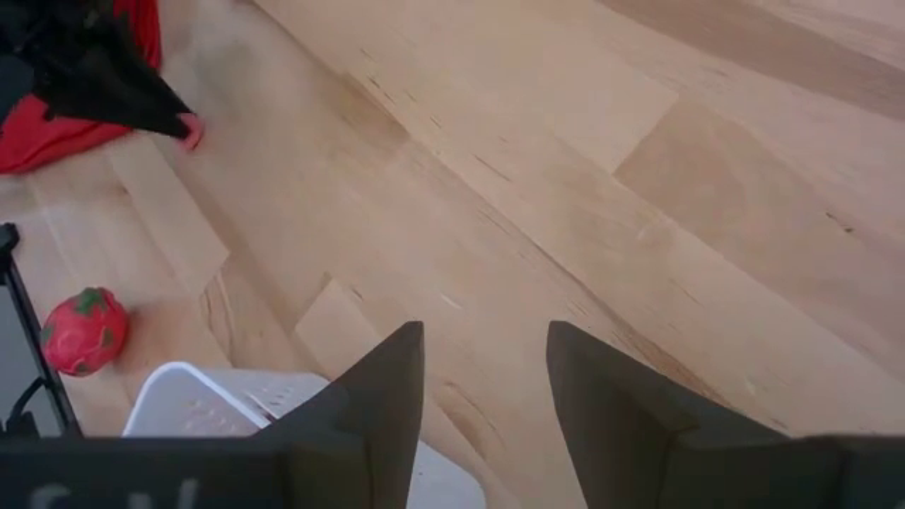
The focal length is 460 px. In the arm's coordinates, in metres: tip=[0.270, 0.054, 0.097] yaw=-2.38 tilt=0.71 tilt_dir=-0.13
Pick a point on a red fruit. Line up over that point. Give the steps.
Red fruit: pixel (86, 325)
Where the gripper would land: (590, 336)
Error right in the picture ≈ -0.322 m
Error up in the picture ≈ 0.006 m
Picture right, in the arm's axes = (cos(yaw), sin(yaw)) = (cos(-2.38), sin(-2.38)) = (-0.724, -0.690)
Picture up, in the arm's axes = (-sin(yaw), cos(yaw)) = (0.690, -0.724)
Move = error right × picture right + error up × picture up = -0.322 × (-0.724, -0.690) + 0.006 × (0.690, -0.724) = (0.237, 0.218) m
New position = tip + move = (0.270, 0.054) + (0.237, 0.218) = (0.507, 0.272) m
Length of the move = √(0.237² + 0.218²) = 0.322 m
Lined up before moving (within 0.02 m)? 0.322 ≥ 0.02, so no
